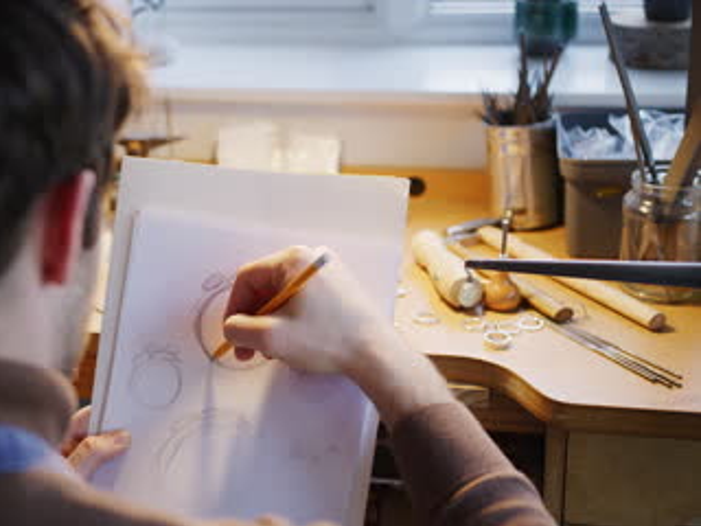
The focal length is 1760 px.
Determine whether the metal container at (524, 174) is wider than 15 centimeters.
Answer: No.
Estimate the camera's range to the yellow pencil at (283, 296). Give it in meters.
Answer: Approx. 1.443 meters.
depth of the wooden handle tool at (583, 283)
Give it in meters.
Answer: Approx. 1.784 meters.
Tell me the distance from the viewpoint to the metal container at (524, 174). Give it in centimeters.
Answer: Approx. 193.4 centimeters.
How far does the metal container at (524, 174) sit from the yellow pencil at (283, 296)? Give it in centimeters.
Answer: Approx. 58.7 centimeters.
